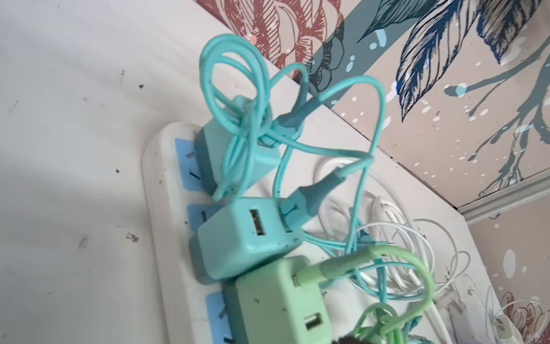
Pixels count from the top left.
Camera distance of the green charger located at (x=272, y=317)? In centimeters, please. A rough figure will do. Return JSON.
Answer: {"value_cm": 13}
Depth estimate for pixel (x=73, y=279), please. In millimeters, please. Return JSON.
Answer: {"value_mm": 141}
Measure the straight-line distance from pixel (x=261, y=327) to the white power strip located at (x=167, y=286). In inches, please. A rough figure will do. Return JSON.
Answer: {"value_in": 2}
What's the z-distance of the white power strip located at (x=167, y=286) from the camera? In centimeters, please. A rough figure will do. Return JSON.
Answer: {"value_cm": 16}
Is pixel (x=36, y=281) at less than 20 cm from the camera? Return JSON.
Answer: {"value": true}
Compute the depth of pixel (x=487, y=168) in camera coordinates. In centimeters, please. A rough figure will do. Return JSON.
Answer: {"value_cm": 68}
